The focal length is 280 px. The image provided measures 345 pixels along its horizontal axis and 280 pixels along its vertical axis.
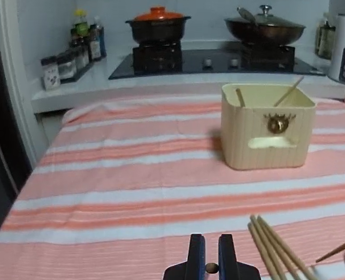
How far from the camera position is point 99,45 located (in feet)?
3.89

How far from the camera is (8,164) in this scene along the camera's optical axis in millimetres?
838

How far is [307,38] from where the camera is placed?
1247mm

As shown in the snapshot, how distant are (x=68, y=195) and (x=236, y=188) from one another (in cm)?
29.1

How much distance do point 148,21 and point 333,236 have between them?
885 millimetres

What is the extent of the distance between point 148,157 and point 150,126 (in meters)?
0.14

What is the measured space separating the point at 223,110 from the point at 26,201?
40.5 centimetres

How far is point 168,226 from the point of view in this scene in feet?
1.25

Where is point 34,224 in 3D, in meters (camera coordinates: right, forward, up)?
(-0.230, 0.395, -0.129)

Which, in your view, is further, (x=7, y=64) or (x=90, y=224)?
(x=7, y=64)

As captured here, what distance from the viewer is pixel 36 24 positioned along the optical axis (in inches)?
31.77

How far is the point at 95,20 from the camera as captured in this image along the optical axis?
3.848 feet

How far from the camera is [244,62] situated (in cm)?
98.6

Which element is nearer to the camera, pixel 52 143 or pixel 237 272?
pixel 237 272

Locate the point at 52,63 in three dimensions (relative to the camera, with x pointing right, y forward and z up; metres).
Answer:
(-0.394, 0.818, 0.253)

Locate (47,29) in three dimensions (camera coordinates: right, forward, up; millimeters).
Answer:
(-472, 893, 416)

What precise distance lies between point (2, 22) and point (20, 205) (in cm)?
53.2

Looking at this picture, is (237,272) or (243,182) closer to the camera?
(237,272)

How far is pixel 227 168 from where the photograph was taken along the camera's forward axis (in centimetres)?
49.8

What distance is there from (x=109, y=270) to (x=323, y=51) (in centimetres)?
133.2

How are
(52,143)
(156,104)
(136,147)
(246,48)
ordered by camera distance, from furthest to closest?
1. (246,48)
2. (156,104)
3. (52,143)
4. (136,147)

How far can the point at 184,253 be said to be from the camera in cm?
33.5

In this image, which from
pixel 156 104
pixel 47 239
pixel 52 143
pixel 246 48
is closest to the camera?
pixel 47 239
